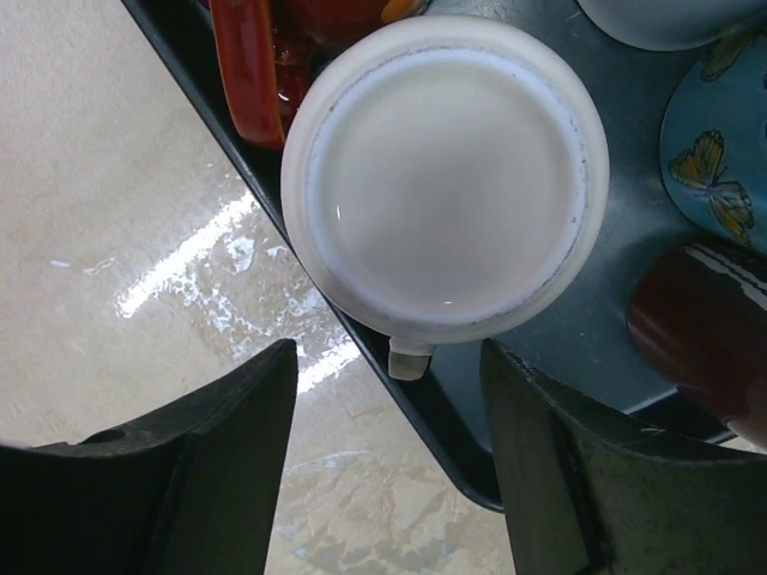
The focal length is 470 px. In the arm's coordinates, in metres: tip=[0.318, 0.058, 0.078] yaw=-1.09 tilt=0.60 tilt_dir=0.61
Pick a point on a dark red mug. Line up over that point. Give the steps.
Dark red mug: at (696, 318)
Going straight down, the gripper lands at: (388, 351)
Gap right in the picture ≈ 0.111 m
Gap up in the picture ≈ 0.003 m
Picture right, in the arm's axes = (cos(yaw), sin(yaw)) = (cos(-1.09), sin(-1.09)) = (0.462, -0.887)
Picture up, in the arm's axes = (-sin(yaw), cos(yaw)) = (0.887, 0.462)
Move = gap right · picture right + gap up · picture up = 0.111 · (0.462, -0.887) + 0.003 · (0.887, 0.462) = (0.054, -0.097) m
Goal = tip + move = (0.318, 0.058) + (0.054, -0.097) = (0.372, -0.039) m
Distance to move = √(0.054² + (-0.097)²) = 0.111 m
Lined up before moving (within 0.02 m)? 0.111 ≥ 0.02, so no
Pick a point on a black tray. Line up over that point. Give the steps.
Black tray: at (577, 340)
Going straight down, the gripper lands at: (388, 351)
Gap right in the picture ≈ 0.080 m
Gap up in the picture ≈ -0.022 m (as if seen from straight overhead; perspective puts the point's pixel above the landing spot)
Picture right, in the arm's axes = (cos(yaw), sin(yaw)) = (cos(-1.09), sin(-1.09)) = (0.462, -0.887)
Picture up, in the arm's axes = (-sin(yaw), cos(yaw)) = (0.887, 0.462)
Move = gap right · picture right + gap up · picture up = 0.080 · (0.462, -0.887) + (-0.022) · (0.887, 0.462) = (0.017, -0.081) m
Goal = tip + move = (0.318, 0.058) + (0.017, -0.081) = (0.335, -0.023) m
Distance to move = √(0.017² + (-0.081)²) = 0.083 m
Lined up before moving (within 0.02 m)? 0.083 ≥ 0.02, so no
